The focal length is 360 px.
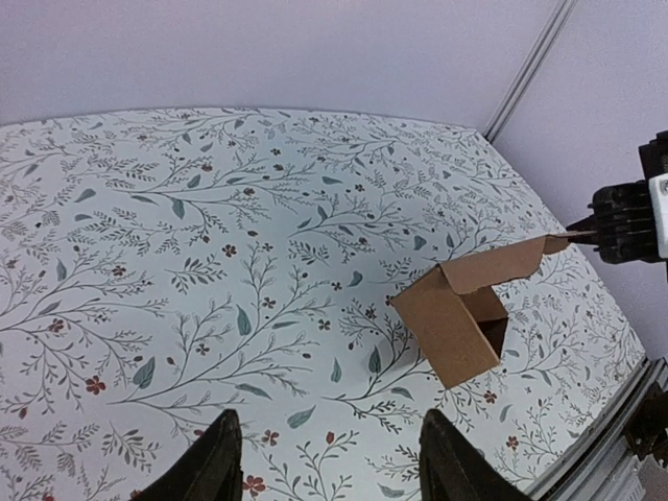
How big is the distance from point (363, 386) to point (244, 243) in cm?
20.9

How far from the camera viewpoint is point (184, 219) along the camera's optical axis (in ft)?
1.33

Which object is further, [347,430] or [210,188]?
[210,188]

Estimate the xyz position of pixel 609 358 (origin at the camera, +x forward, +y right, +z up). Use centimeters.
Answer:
(46.5, 48.2, -19.6)

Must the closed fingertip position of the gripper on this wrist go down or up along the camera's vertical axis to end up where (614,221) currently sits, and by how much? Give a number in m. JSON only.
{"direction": "up", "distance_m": 0.063}

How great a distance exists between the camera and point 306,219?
1.520 feet

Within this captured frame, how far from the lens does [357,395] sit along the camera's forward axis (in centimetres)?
32.8

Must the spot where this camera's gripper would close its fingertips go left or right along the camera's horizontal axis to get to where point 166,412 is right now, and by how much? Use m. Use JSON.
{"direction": "left", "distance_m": 0.143}

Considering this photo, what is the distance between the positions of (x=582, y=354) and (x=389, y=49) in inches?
25.51

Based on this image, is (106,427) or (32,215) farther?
(32,215)

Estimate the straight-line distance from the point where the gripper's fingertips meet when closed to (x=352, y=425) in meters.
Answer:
0.24

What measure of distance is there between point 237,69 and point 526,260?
540mm

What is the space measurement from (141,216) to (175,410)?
0.23m

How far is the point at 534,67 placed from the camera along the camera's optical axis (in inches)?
28.90

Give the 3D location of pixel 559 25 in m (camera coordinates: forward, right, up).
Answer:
(0.641, 0.570, 0.546)

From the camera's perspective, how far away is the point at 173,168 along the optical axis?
454mm

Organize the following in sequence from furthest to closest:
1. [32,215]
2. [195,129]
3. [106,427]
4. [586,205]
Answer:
1. [586,205]
2. [195,129]
3. [32,215]
4. [106,427]

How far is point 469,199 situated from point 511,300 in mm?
218

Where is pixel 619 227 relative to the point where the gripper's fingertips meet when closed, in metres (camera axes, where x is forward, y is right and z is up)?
(0.024, 0.122, 0.060)

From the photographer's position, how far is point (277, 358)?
1.083 feet

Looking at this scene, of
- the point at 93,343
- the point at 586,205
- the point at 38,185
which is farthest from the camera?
the point at 586,205

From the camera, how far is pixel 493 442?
326 millimetres

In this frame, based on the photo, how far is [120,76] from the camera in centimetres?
46.6

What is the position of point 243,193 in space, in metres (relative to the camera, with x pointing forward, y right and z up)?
(0.462, -0.116, 0.069)

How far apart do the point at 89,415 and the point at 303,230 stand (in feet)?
1.06

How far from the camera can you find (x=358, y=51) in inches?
23.70

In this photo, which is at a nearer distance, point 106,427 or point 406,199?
point 106,427
